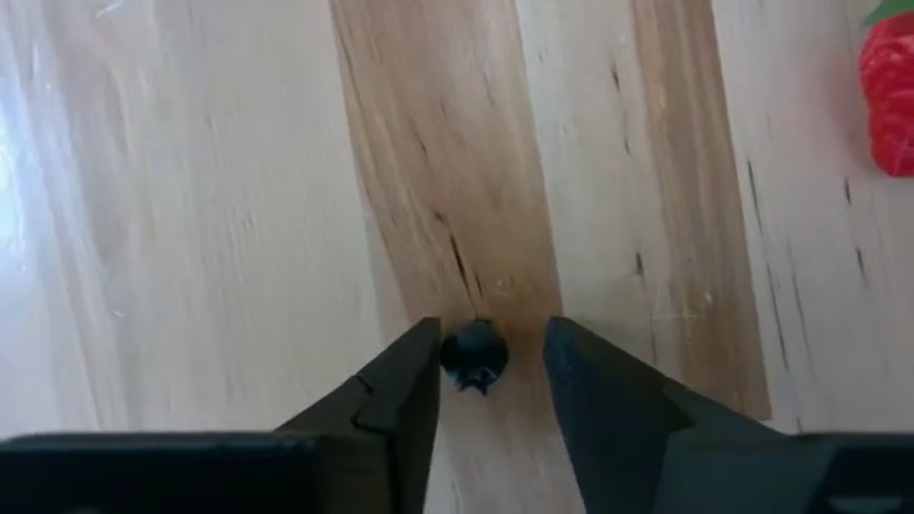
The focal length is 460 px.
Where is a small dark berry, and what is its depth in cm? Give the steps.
Location: (474, 354)
Opposite edges: (450, 376), (502, 338)
Span in pixels = √((502 - 450)² + (376 - 338)²) = 64 px
True span ≈ 1.4 cm
Depth = focal length × true span / span in pixels = 460 × 1.4 / 64 = 10.1 cm
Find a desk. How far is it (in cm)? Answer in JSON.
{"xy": [214, 214], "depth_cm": 11.1}
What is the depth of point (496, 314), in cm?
10.7
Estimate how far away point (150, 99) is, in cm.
11.0
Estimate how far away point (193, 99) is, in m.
0.110
